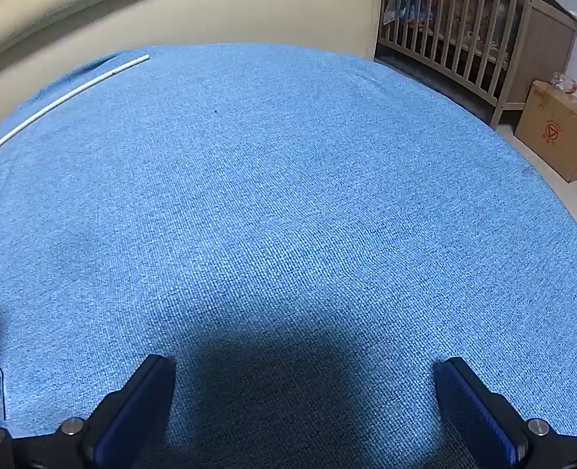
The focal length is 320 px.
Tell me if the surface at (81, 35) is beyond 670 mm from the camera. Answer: no
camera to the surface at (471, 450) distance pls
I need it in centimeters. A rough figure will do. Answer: 7 cm
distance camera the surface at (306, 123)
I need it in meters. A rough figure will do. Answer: 0.23 m
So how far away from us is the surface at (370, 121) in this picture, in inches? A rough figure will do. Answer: 9 in
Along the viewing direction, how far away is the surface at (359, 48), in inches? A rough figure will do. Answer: 24 in
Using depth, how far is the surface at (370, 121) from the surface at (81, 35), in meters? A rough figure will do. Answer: 0.52 m
